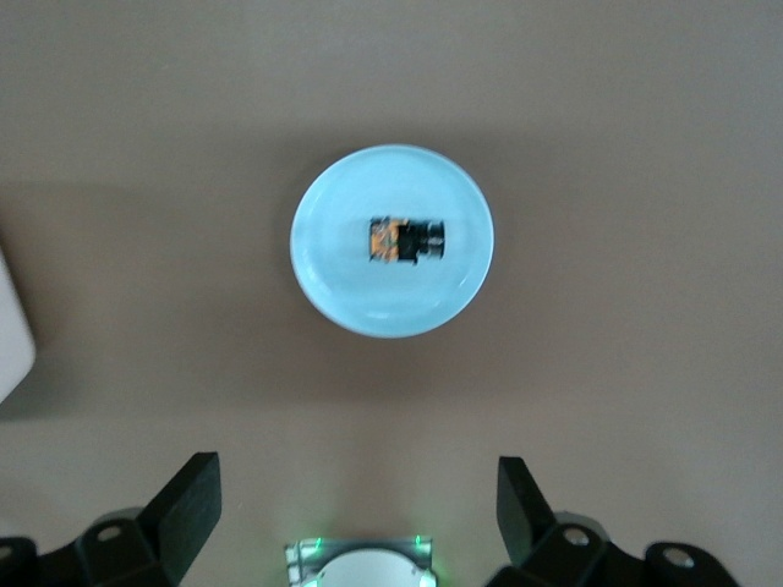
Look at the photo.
(1) Robot, how far are your fingertips from the pale blue plate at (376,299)?
Solution: Around 31 cm, I'd say.
